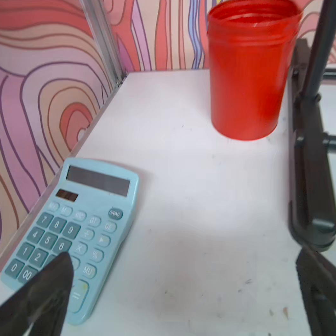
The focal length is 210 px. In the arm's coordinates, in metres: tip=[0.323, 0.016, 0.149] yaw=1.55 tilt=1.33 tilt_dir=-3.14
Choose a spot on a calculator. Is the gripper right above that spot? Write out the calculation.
Calculator: at (81, 230)
Where the gripper would land: (194, 332)
Offset right in the picture: about -0.120 m
Offset up in the picture: about 0.083 m
Picture right, in the arm's axes = (cos(yaw), sin(yaw)) = (cos(1.55), sin(1.55)) = (0.021, 1.000)
Picture up, in the arm's axes = (-sin(yaw), cos(yaw)) = (-1.000, 0.021)
Move = offset right * picture right + offset up * picture up = -0.120 * (0.021, 1.000) + 0.083 * (-1.000, 0.021) = (-0.086, -0.118) m
Goal = tip + move = (0.323, 0.016) + (-0.086, -0.118) = (0.237, -0.102) m
Length of the move = sqrt((-0.086)^2 + (-0.118)^2) = 0.146 m
Lined up (within 0.02 m)? 0.146 >= 0.02, so no
